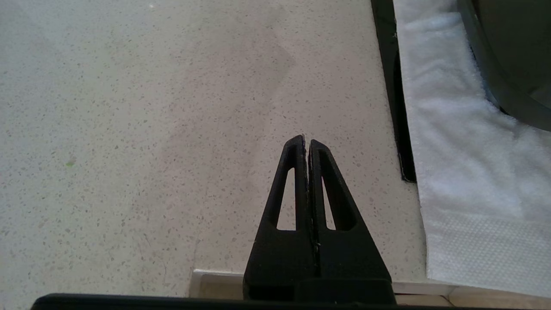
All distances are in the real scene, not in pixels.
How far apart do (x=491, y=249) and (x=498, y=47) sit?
0.22m

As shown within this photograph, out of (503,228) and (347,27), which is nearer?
(503,228)

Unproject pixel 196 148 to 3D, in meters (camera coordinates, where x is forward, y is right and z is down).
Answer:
(0.298, -0.085, -0.011)

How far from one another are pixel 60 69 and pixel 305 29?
1.052 feet

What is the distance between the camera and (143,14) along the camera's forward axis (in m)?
0.40

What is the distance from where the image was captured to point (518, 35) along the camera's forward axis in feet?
1.03

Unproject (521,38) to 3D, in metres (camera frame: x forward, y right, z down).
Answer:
(0.311, 0.275, -0.135)

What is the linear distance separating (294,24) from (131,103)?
0.788 feet

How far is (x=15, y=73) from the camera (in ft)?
1.12

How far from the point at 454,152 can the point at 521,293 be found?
14.0cm

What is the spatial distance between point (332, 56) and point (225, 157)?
19.5cm

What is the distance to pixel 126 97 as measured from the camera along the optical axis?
1.073 feet

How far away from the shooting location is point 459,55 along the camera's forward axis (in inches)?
13.77

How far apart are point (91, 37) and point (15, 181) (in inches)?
8.25

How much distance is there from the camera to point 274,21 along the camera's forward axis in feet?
1.29

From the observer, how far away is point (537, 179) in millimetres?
284

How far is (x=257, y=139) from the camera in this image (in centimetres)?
30.4

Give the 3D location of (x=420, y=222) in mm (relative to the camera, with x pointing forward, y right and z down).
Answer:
(270, 141, 62)

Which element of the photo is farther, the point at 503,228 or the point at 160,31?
the point at 160,31

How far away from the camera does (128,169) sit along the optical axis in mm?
286

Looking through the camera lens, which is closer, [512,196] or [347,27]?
[512,196]
